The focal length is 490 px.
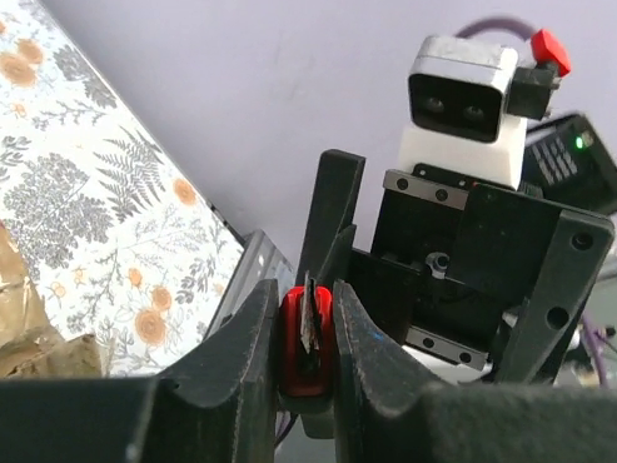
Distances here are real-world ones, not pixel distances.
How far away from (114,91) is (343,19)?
323 mm

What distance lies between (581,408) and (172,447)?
0.102ft

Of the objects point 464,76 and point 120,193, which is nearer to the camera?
point 464,76

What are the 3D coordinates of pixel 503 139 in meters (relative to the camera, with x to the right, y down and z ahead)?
(0.090, -0.042, 0.224)

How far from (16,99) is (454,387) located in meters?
0.572

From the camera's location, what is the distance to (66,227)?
48.0 centimetres

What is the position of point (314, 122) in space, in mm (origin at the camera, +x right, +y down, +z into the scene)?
(9, -148, 665)

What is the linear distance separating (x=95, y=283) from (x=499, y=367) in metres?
0.403

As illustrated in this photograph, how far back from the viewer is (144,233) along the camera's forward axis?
56.8 cm

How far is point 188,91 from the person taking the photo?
0.666m

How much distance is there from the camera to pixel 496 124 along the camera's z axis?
20.9 cm

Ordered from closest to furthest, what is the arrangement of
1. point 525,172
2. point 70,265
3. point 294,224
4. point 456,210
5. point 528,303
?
point 528,303 < point 456,210 < point 525,172 < point 70,265 < point 294,224

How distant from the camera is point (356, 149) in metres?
0.679

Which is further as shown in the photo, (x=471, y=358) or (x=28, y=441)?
(x=471, y=358)

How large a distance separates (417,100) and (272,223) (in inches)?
22.03

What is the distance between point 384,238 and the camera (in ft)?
0.857

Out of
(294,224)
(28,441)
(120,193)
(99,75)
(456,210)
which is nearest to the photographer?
(28,441)

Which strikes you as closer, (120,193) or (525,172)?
(525,172)

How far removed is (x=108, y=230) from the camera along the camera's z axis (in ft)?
1.716

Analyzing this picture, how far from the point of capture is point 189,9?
1.995 ft

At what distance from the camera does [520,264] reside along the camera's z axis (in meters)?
0.213

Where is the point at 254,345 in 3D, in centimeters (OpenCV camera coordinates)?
(-1.0, 2.2, 9.3)

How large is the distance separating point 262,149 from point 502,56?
52.0cm
